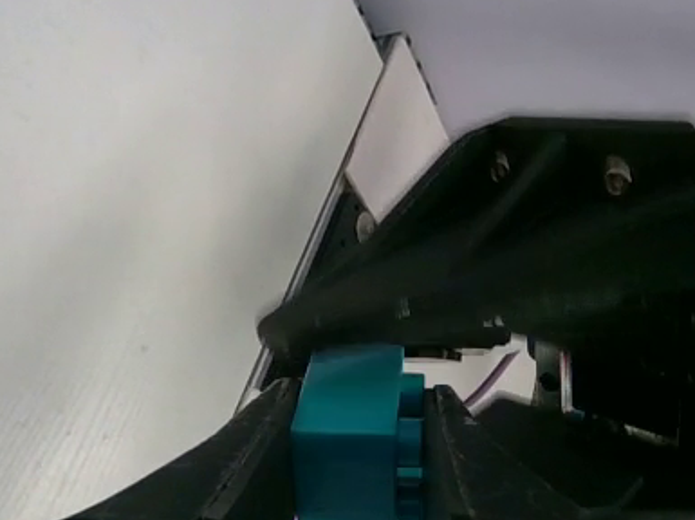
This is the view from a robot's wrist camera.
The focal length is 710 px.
Prompt: How far is it from point (246, 118) over to the teal lego near (354, 454)? (in millimeters)
Response: 404 mm

Prompt: What's the camera depth reading for the teal lego near (354, 454)? (in millimeters)
Response: 122 mm

Prompt: Need depth of point (457, 37) from the camera. (in millimeters)
Response: 695 mm

Prompt: How far back from the lens is point (379, 448)? (in millimeters)
Response: 121 mm

Prompt: Where along the depth axis is point (257, 492), counting from the camera? (in millimeters)
Response: 93 mm

Prompt: Which is closer to where the photo was taken from, point (246, 118) or point (486, 165)?
Response: point (486, 165)

Prompt: Point (372, 390) and point (504, 194): distance? (in millimeters)
Response: 50 mm

